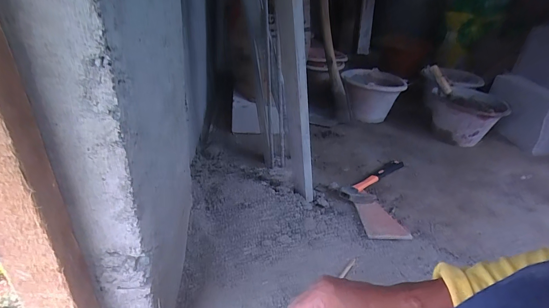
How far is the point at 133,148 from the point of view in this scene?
294 mm

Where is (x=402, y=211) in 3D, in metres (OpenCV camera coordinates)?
(0.329, 0.149, 0.812)

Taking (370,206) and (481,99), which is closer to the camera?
(370,206)

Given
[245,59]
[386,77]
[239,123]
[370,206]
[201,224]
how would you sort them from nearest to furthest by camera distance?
[201,224] < [370,206] < [245,59] < [239,123] < [386,77]

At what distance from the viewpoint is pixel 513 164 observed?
3.502 feet

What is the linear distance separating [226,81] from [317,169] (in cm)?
44.6

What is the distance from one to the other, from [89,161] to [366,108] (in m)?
1.13

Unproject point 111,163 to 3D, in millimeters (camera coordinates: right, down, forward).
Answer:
(-145, 8, 280)

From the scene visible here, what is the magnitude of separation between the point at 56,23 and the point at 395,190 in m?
0.86

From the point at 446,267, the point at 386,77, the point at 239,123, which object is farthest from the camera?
the point at 386,77

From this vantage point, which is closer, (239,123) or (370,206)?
(370,206)

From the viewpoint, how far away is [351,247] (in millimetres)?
679

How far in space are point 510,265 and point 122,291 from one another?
44.1 cm

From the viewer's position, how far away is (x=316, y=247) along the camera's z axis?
663mm

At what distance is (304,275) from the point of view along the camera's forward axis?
0.62m

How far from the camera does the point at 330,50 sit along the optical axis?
1.12 meters

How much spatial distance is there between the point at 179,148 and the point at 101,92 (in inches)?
9.85

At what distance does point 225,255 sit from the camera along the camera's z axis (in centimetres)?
61.7

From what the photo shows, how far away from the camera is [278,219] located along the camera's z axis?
0.69 meters

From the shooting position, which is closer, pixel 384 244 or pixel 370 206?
pixel 384 244

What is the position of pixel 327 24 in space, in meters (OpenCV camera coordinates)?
(0.175, -0.426, 1.039)

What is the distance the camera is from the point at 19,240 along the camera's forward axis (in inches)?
10.79

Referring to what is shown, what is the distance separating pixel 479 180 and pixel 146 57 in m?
1.01
